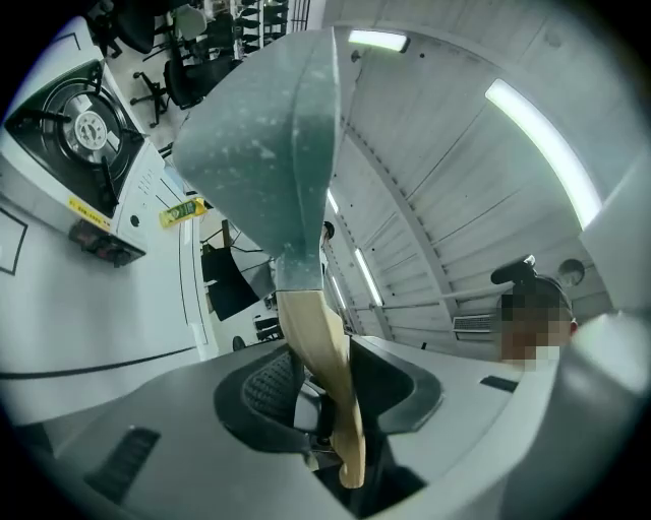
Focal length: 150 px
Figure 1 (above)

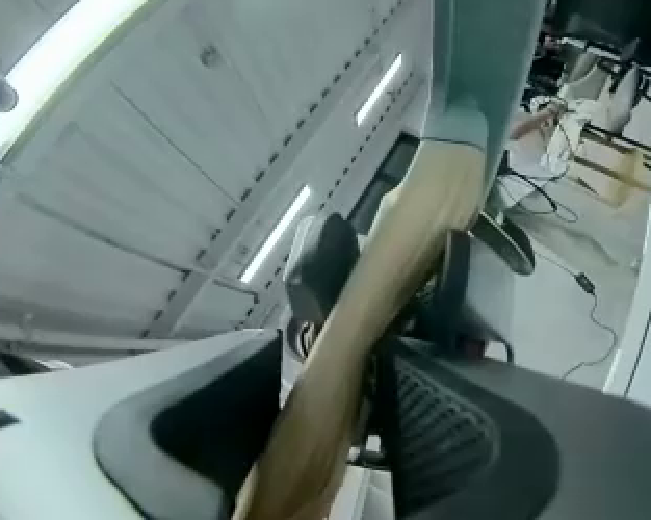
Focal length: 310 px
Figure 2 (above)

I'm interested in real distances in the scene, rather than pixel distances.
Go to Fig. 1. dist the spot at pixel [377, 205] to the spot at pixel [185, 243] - 9.1 feet
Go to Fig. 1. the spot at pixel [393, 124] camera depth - 5.2 feet
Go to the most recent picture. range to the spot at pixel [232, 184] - 8.9 feet
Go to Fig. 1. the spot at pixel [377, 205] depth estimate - 8.5 feet
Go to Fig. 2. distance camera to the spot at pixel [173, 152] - 6.5 feet
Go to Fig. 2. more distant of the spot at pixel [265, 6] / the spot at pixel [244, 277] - The spot at pixel [244, 277]
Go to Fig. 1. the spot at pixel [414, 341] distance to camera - 8.5 feet
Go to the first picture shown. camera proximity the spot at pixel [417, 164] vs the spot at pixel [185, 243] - The spot at pixel [185, 243]
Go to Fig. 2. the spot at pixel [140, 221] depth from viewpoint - 6.9 feet
